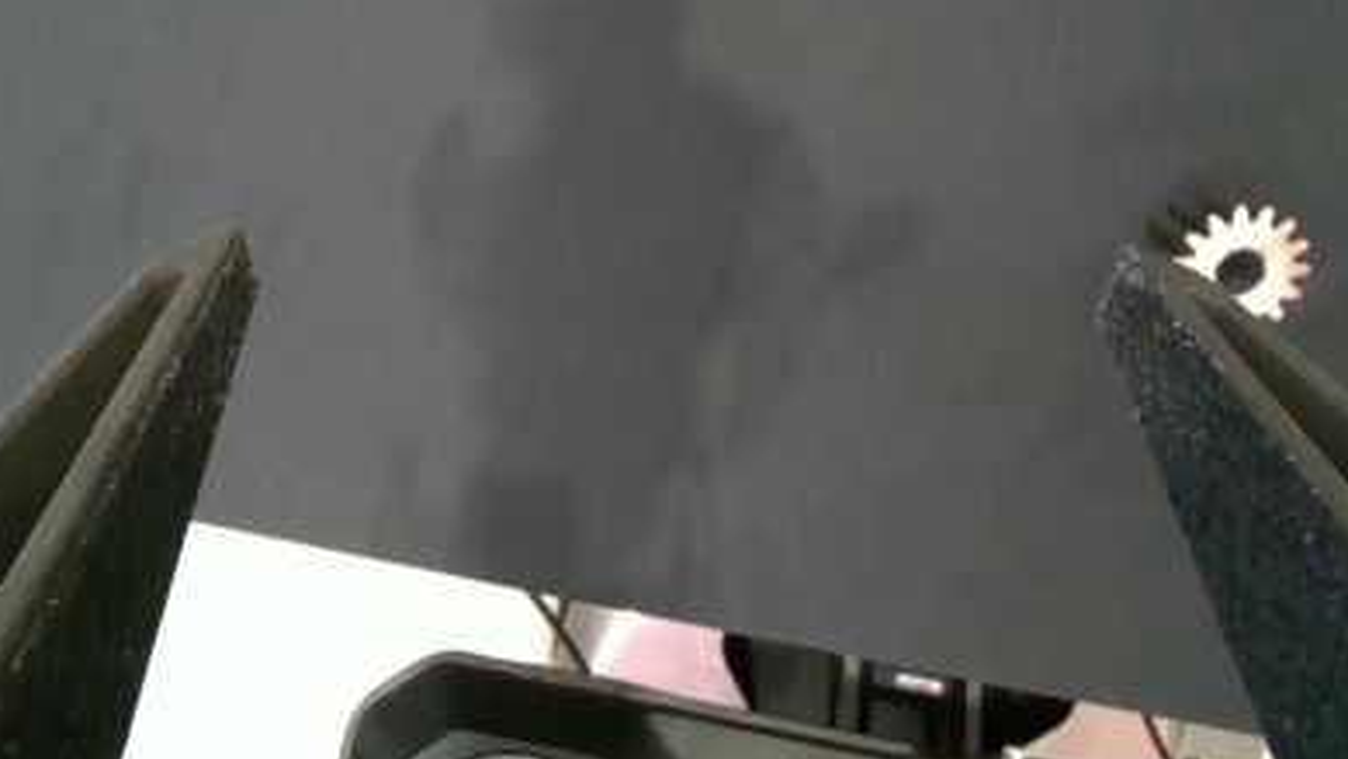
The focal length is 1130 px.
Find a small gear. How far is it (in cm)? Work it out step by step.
Location: (1245, 244)
Endpoints: (1205, 219), (1299, 284)
Span in pixels = sqrt((1299 - 1205)^2 + (284 - 219)^2) = 114 px
Physical span: about 3.6 cm
Distance from the camera = focal length * physical span / span in pixels = 1130 * 3.6 / 114 = 35.7 cm
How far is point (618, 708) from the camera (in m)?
0.466
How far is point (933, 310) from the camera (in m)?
0.376
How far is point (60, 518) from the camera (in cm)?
8.1
